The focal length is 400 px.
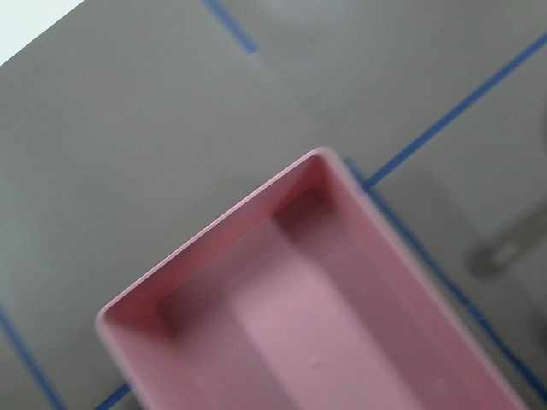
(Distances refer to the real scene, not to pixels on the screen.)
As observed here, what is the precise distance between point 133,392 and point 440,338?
321 millimetres

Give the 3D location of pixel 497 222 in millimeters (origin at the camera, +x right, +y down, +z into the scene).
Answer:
(238, 16, 422)

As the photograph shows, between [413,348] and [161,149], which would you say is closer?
[413,348]

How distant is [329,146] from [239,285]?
0.183 meters

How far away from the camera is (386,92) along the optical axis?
44.9 cm

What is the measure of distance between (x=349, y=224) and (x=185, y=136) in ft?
0.688

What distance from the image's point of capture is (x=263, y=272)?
42.6cm

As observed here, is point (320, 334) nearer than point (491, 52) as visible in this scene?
Yes

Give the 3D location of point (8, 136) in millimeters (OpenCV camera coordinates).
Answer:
(-316, -85, 472)

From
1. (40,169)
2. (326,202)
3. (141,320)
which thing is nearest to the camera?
(141,320)

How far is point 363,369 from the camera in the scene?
1.326ft

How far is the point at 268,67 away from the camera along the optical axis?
46.2 cm

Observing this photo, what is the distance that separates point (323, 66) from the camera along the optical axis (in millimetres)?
458

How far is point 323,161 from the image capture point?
0.355 meters

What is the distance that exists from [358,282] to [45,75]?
43.9 cm

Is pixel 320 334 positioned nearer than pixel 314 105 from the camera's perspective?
Yes

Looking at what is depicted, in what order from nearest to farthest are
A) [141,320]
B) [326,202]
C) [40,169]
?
[141,320] → [326,202] → [40,169]

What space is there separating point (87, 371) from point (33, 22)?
423mm

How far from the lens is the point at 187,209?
447 millimetres

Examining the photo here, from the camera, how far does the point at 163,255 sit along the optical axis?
442 millimetres

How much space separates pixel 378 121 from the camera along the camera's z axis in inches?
17.51

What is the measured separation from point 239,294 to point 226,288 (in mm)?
16

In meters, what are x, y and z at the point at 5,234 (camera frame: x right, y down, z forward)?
(-0.309, 0.031, 0.457)
